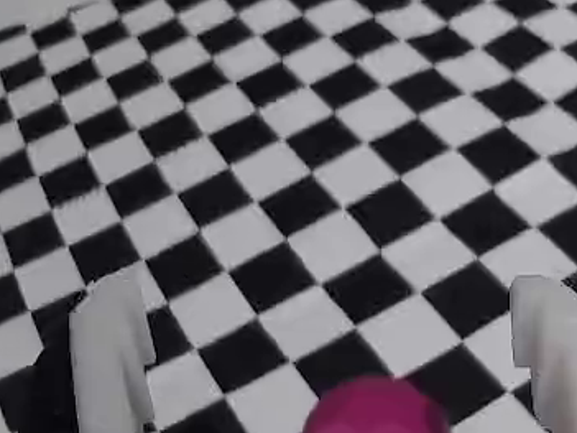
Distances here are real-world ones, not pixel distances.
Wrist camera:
**Question:** how far away is the point at (104,328) from the point at (342,425)
A rough figure will do. Reply in plain English.
**Answer:** The distance is about 90 mm.

**Question:** Which is farther away in this picture, the point at (549,175) or the point at (199,73)? Reply in plain English.
**Answer:** the point at (199,73)

**Question:** How far does the camera sit from the point at (304,335)? A rough figure will do. Reply in plain English.
**Answer:** Close to 243 mm.

**Question:** what depth is the point at (232,27) at
A rough figure will do. Reply in plain English.
**Answer:** 357 mm or so.

**Question:** So which is further, the point at (183,17) or the point at (104,328)? Reply in plain English.
**Answer:** The point at (183,17) is farther.

**Question:** Please tell me the depth of the point at (342,425) as seen from the camera. A rough figure will do. Reply in plain English.
**Answer:** About 186 mm from the camera.

**Question:** Based on this photo, what's the distance between the point at (183,17) and the point at (199,73)? A rough figure will do. Reply in plain English.
**Answer:** Around 44 mm, point to point.

